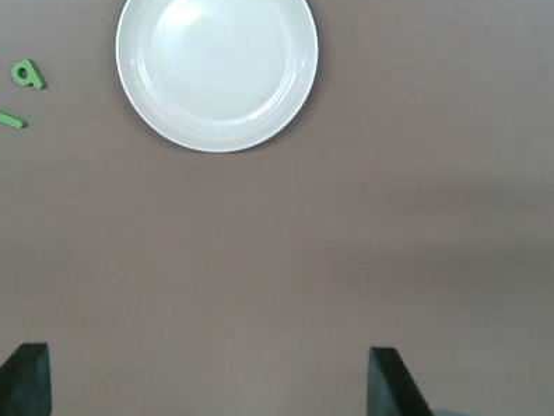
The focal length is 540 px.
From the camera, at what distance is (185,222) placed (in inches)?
23.42

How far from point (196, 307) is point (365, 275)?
0.194 m

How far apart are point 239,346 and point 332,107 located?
11.53 inches

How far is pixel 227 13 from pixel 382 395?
1.537ft

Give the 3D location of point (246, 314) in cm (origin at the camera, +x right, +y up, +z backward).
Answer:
(-3.5, -12.0, -62.7)

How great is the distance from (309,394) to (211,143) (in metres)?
0.320

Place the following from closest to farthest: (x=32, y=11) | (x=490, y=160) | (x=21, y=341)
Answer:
1. (x=32, y=11)
2. (x=490, y=160)
3. (x=21, y=341)

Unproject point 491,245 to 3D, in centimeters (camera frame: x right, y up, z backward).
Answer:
(23.5, -4.1, -61.0)

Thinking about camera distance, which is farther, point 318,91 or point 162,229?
point 162,229

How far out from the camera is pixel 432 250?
2.001ft

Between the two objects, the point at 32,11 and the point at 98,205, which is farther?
the point at 98,205

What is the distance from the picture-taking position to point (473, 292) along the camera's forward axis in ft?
2.050

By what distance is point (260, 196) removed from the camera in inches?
23.18

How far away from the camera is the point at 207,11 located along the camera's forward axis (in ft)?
1.738

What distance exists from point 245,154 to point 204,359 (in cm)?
24.7

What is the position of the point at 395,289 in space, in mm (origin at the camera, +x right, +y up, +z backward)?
(131, -90, -622)

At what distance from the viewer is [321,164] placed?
1.904 feet

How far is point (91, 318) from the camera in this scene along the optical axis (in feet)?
2.051

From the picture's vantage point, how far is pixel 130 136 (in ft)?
1.860

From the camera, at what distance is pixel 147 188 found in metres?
0.584

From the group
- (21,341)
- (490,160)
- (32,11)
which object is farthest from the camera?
(21,341)

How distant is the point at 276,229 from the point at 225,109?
0.141 meters
